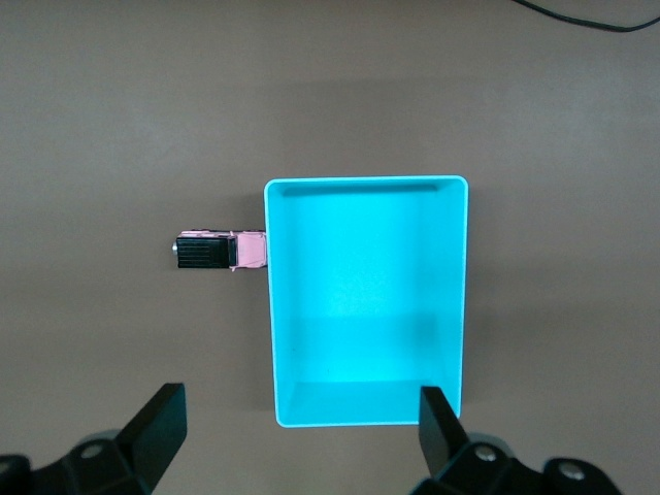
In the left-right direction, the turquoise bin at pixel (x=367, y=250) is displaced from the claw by 6.4 centimeters right.
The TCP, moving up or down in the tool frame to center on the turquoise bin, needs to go 1.1 centimeters up.
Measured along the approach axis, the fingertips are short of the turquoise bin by 40.7 centimeters.
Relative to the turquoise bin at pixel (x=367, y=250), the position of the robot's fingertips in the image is lower.
